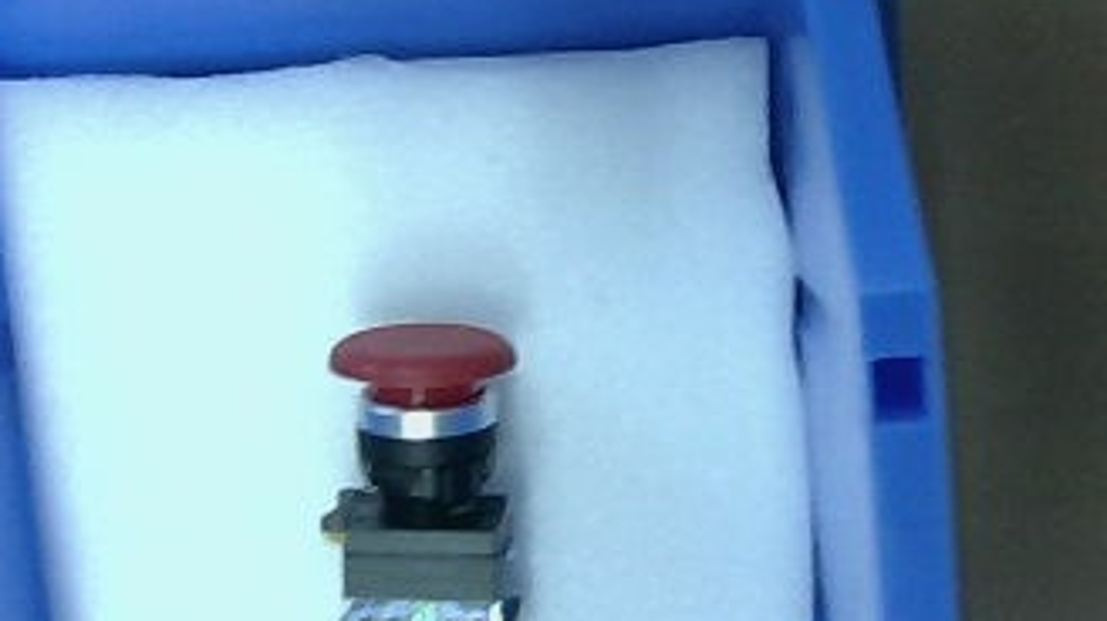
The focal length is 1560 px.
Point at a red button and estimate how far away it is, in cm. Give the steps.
Location: (416, 366)
Edge pixels: (332, 366), (511, 366)
Apparent size = 511 - 332 = 179 px
Real size ≈ 3.6 cm
Distance from the camera = focal length * real size / apparent size = 1560 * 3.6 / 179 = 31.4 cm
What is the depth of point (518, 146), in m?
0.34
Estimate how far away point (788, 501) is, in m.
0.34
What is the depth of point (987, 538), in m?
0.38
